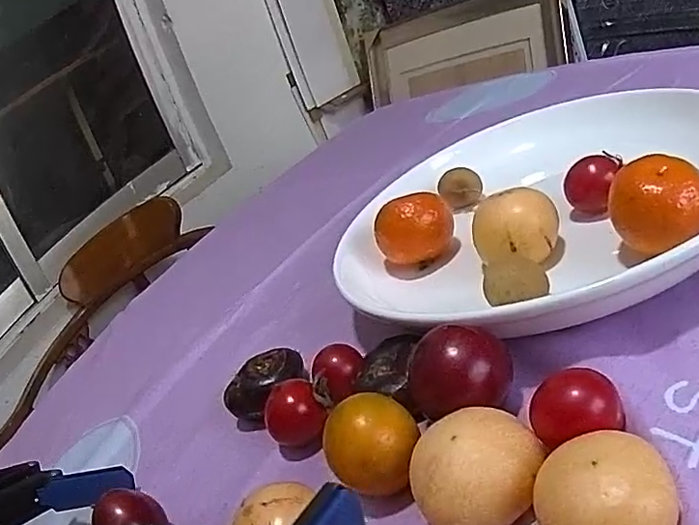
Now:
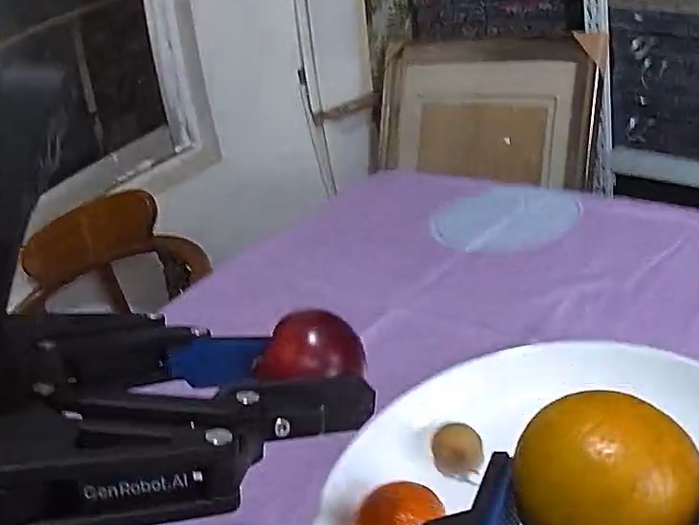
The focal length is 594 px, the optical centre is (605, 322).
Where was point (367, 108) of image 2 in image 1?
[358, 98]
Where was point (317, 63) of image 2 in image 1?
[302, 65]
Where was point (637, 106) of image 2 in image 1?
[605, 30]
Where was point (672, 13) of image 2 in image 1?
out of view
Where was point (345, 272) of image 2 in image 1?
[357, 161]
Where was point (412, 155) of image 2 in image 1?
hidden
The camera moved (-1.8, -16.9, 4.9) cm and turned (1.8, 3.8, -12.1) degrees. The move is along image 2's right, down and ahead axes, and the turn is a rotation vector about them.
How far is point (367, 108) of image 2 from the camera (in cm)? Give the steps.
Match in image 1: (358, 98)
Lens distortion: too large to triangulate
Depth ≈ 150.8 cm
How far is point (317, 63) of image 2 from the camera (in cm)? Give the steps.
Match in image 1: (302, 65)
Lens distortion: too large to triangulate
Depth ≈ 131.7 cm
